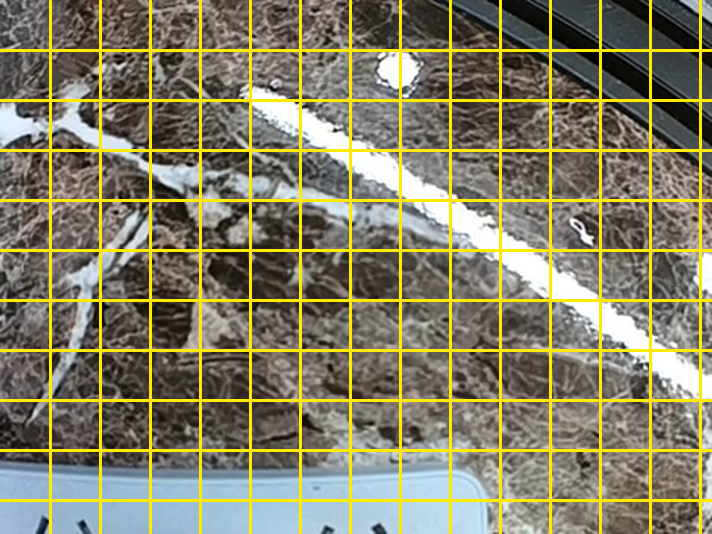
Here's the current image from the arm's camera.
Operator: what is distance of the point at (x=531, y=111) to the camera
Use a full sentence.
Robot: The image puts the point at (x=531, y=111) at a depth of 0.164 m.
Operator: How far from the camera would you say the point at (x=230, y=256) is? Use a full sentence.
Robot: From the viewpoint of this photo, the point at (x=230, y=256) is 0.158 m away.
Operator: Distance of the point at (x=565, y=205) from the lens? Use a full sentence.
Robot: The point at (x=565, y=205) has a depth from the camera of 0.158 m.
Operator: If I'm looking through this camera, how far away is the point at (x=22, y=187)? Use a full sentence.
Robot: The point at (x=22, y=187) lies at roughly 0.165 m from the camera.
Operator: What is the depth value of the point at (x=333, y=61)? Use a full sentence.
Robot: Along the camera's viewing axis, the point at (x=333, y=61) is 0.170 m out.
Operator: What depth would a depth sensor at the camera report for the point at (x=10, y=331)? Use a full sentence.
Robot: The z-distance from the camera to the point at (x=10, y=331) is 0.155 m.
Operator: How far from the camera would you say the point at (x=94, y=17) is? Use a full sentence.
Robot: Looking through the camera, the point at (x=94, y=17) is about 0.178 m away.
